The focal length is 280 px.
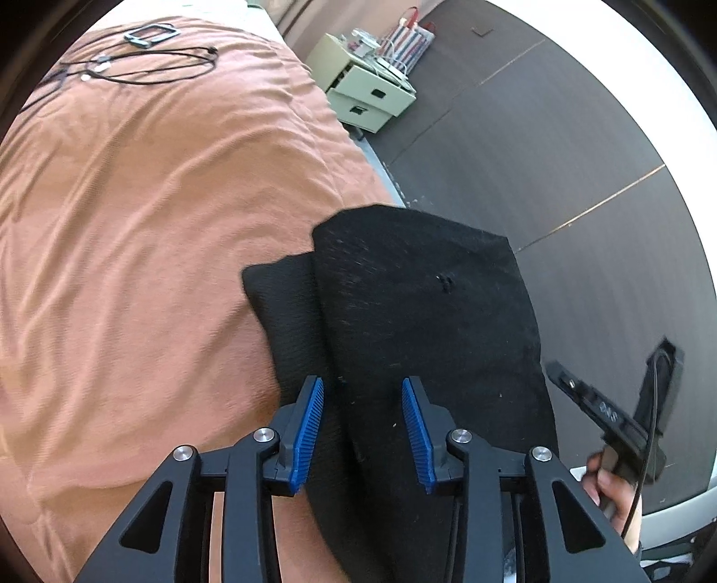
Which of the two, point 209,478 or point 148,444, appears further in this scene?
point 148,444

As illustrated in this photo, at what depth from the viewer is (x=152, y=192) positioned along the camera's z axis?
16.3 cm

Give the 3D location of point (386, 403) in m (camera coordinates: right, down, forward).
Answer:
(0.014, 0.048, 0.134)

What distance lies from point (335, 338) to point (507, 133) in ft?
3.331

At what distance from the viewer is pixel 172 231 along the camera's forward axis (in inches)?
6.60

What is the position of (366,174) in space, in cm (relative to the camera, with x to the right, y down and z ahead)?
(1.1, -19.0, 35.4)

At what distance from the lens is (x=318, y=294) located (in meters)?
0.154

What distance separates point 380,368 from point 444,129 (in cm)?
113.5

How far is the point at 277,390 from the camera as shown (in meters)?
0.177

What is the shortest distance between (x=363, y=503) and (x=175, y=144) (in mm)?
330

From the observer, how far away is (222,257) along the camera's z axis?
0.613 ft

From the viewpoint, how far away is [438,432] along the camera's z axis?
0.263 feet

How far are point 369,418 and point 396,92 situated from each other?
1314mm

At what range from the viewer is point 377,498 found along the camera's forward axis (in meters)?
0.119

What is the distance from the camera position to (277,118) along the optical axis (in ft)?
0.866

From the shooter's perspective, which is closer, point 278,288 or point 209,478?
point 209,478
